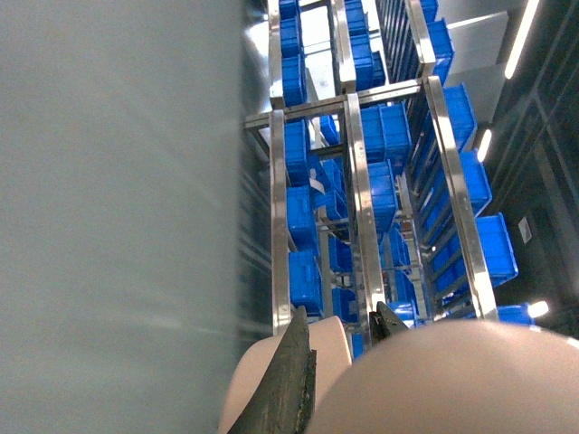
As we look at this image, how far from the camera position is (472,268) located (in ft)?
6.129

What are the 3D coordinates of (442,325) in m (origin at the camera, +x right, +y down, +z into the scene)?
(0.032, 0.022, 0.080)

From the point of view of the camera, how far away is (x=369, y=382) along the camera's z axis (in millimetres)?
71

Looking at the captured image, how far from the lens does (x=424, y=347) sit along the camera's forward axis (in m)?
0.074

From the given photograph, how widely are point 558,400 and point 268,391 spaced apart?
0.050 meters

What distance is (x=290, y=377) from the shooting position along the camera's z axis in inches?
3.15

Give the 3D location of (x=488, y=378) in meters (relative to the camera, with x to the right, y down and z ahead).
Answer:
(0.033, 0.027, 0.062)

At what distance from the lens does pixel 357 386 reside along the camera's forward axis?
0.234 ft

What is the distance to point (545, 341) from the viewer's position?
0.227 feet

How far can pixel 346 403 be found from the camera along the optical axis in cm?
6.9

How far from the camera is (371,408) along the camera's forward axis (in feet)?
0.215

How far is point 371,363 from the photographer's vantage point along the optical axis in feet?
0.252

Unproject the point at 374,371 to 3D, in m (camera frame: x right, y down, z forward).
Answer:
(0.015, 0.030, 0.074)
